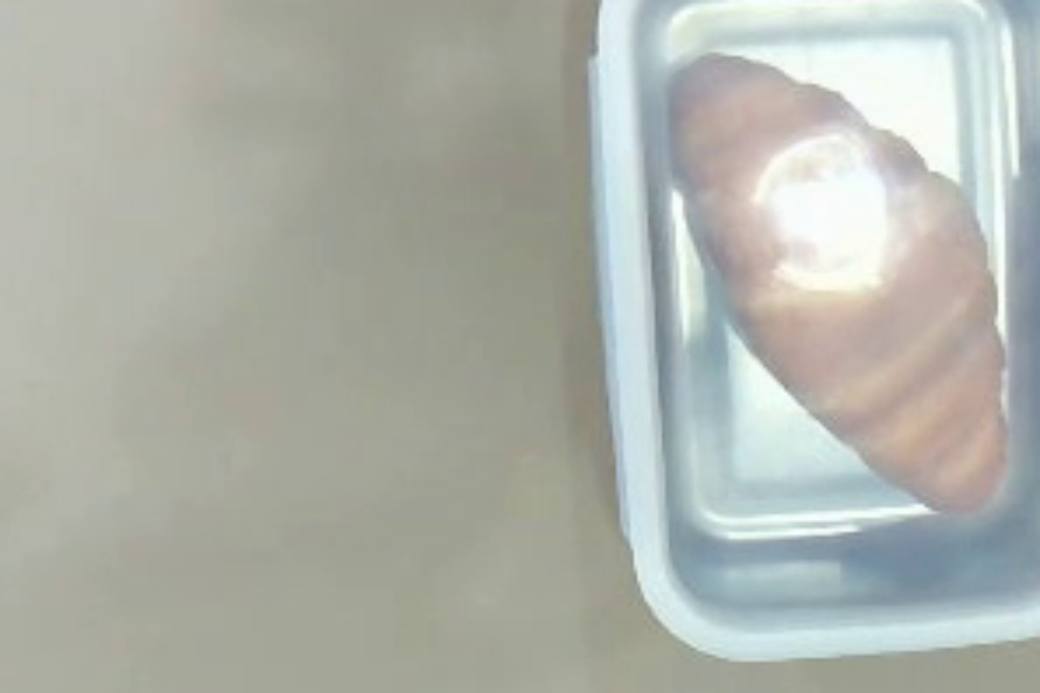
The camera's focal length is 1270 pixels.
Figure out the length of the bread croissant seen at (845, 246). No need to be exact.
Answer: I'd put the bread croissant seen at (845, 246) at 128mm.
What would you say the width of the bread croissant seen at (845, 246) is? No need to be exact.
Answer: Somewhere near 67mm.
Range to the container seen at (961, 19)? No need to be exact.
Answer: Roughly 335mm from the viewpoint.
